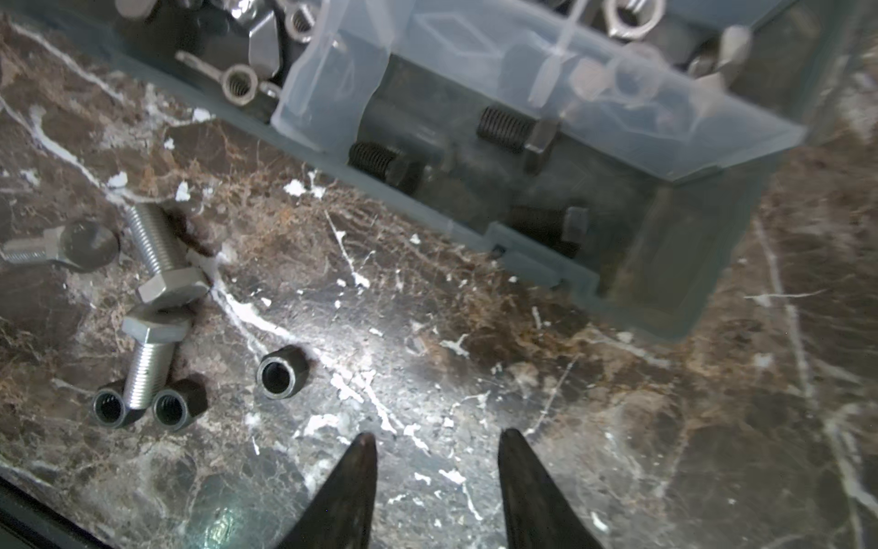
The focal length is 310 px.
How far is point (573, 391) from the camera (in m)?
0.150
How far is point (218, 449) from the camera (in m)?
0.168
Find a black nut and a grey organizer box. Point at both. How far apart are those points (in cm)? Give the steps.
Black nut: pixel (281, 372), depth: about 16.0 cm
Grey organizer box: pixel (666, 155), depth: about 12.2 cm
Difference across the image: about 19.4 cm
Depth difference = 16.0 - 12.2 = 3.8 cm
Distance = sqrt(difference across the image^2 + depth difference^2) = sqrt(19.4^2 + 3.8^2) = 19.8 cm
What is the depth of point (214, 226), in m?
0.165
